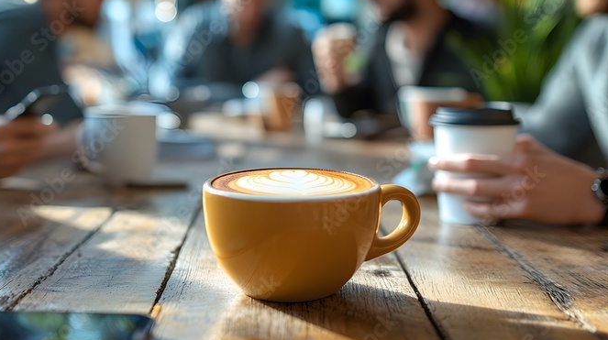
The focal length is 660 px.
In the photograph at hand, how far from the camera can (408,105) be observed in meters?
1.76

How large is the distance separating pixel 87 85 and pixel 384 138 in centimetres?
151

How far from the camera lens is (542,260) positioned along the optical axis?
81 centimetres

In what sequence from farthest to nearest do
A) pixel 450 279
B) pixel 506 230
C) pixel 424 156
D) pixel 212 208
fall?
pixel 424 156, pixel 506 230, pixel 450 279, pixel 212 208

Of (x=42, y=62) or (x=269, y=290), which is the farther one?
(x=42, y=62)

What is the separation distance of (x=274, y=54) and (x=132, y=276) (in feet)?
11.5

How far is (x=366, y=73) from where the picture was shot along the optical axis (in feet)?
10.9

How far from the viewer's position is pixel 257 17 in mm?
4144

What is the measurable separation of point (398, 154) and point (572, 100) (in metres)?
0.63

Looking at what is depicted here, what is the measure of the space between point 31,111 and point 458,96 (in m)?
1.09

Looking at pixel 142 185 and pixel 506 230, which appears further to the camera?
pixel 142 185

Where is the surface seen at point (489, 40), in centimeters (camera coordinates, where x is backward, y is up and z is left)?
(-313, 61, -87)

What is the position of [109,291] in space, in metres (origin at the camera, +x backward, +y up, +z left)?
(-0.64, -0.12, 0.19)

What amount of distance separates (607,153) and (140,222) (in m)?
1.38

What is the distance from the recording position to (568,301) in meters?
0.66

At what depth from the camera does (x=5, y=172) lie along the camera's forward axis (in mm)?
1238

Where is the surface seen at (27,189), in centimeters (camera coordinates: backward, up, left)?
(-122, -4, 52)

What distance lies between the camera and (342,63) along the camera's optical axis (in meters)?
2.82

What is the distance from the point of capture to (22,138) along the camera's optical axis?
50.2 inches

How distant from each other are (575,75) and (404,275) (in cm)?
143

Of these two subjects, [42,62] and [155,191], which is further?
[42,62]

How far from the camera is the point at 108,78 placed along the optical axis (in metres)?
3.22

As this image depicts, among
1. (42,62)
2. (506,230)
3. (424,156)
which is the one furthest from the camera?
(42,62)
